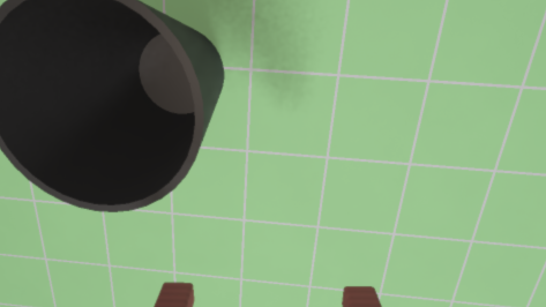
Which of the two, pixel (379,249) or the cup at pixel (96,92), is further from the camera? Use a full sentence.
Of pixel (379,249) and the cup at pixel (96,92), the one farther from the camera is pixel (379,249).
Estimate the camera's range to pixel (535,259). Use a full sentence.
Pixel (535,259) lies at roughly 9.6 inches from the camera.
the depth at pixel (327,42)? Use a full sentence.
Measured from the camera, pixel (327,42) is 8.0 inches away.
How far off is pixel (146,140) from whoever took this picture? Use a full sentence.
The estimated depth of pixel (146,140) from the camera is 7.0 inches.
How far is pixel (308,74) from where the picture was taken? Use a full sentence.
Relative to the camera, pixel (308,74) sits at a depth of 8.2 inches.
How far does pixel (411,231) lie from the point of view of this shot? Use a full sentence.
The estimated depth of pixel (411,231) from the camera is 9.5 inches.
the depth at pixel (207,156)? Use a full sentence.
The camera sees pixel (207,156) at a depth of 9.0 inches.
